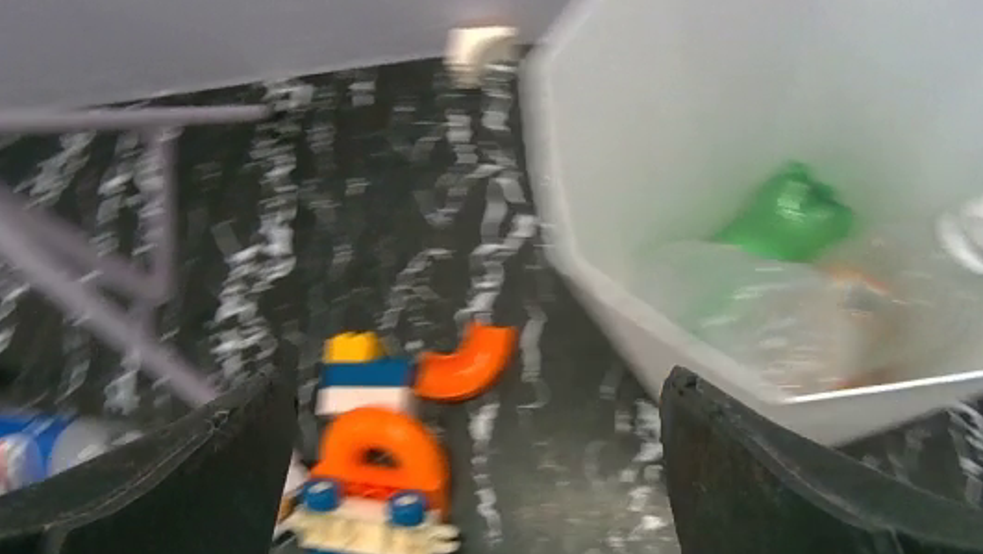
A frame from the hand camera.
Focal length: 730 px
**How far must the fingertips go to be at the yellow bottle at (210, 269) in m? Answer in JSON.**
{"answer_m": null}

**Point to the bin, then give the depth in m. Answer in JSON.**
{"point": [704, 60], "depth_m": 0.364}

